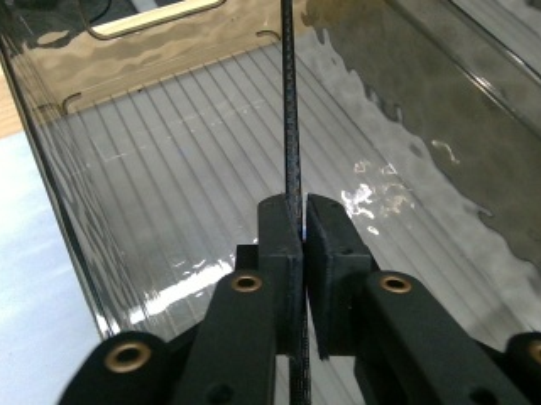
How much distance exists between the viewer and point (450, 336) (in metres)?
0.06

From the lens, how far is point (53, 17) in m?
0.18

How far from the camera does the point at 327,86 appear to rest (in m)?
0.23

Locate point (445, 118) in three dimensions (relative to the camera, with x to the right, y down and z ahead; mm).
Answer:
(79, -38, 167)

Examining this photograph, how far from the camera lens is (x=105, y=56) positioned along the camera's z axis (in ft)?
0.69

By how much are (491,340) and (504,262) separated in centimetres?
3.7

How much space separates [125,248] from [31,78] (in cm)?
9.0

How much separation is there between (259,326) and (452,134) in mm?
146

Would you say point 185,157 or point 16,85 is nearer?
point 16,85

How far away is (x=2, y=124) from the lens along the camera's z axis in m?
0.20

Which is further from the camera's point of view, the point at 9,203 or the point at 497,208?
the point at 9,203

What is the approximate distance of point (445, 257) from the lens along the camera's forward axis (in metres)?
0.19

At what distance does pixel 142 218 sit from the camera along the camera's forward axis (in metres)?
0.19

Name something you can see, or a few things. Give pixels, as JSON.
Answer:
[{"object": "thin dark stick", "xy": [291, 127]}]

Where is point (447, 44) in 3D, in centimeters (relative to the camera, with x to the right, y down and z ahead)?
(7.8, -6.9, 16.1)

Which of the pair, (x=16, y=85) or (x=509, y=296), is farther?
(x=509, y=296)

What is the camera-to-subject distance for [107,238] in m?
0.16

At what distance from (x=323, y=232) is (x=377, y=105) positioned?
142mm
